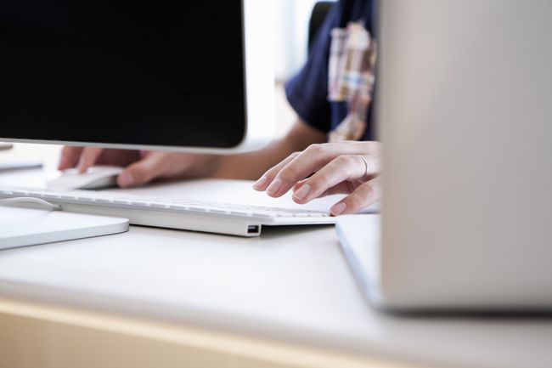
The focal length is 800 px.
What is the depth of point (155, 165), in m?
1.023
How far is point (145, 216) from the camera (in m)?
0.737
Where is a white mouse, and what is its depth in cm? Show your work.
Pixel: (86, 178)
Edges: (46, 184), (122, 170)
Apparent size = sqrt((122 - 46)**2 + (184 - 170)**2) = 77 px
True size ~ 9.5 cm
Depth = focal length * true size / apparent size = 800 * 9.5 / 77 = 98.7 cm
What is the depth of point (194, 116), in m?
0.663
